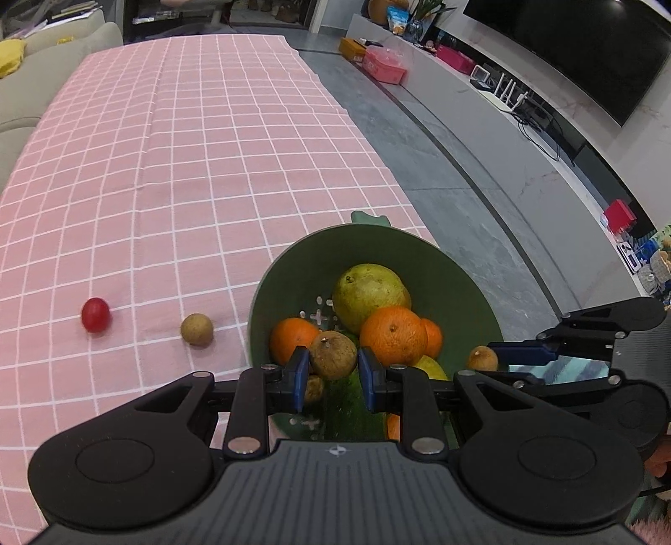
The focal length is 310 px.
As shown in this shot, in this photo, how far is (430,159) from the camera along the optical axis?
1311 mm

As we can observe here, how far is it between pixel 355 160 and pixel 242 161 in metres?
0.163

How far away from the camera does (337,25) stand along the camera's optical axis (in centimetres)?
216.3

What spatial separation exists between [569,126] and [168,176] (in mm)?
1746

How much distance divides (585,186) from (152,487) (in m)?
1.735

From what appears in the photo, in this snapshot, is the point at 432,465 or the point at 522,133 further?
the point at 522,133

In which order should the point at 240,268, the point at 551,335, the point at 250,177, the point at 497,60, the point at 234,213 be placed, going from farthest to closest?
the point at 497,60 → the point at 250,177 → the point at 234,213 → the point at 240,268 → the point at 551,335

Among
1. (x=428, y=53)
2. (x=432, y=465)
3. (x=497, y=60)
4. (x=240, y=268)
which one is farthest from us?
(x=428, y=53)

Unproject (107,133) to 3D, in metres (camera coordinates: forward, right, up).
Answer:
(0.337, -0.348, 0.222)

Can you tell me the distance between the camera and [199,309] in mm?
254

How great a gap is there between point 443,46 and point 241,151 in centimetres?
198.2

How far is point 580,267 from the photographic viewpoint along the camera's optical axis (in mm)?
1076

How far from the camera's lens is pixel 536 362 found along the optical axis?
182 mm

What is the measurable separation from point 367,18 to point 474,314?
8.798ft

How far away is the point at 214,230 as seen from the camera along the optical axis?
0.302 metres

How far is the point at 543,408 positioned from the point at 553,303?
1273 mm

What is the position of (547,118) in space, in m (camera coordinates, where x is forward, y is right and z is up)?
(1.201, 1.088, 0.843)

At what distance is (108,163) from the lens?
1.013 ft

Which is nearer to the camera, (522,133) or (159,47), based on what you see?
(159,47)

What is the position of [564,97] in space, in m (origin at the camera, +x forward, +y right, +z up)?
(1.065, 1.142, 0.928)

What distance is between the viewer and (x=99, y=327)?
203mm

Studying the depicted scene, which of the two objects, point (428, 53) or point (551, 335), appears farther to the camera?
point (428, 53)

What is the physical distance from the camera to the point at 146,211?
28.9 cm
